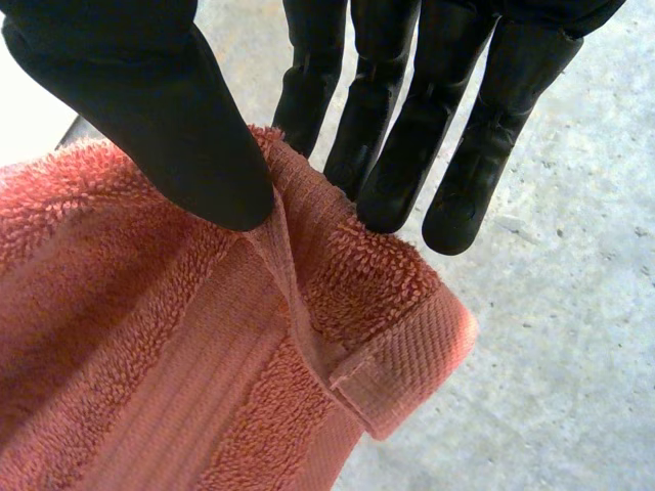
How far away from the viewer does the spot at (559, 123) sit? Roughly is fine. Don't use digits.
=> six hundred forty-eight millimetres
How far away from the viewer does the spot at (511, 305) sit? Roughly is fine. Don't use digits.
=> six hundred nineteen millimetres
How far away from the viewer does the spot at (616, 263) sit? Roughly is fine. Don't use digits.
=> five hundred ninety-three millimetres
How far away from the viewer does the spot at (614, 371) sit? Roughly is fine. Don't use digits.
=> five hundred seventy-one millimetres
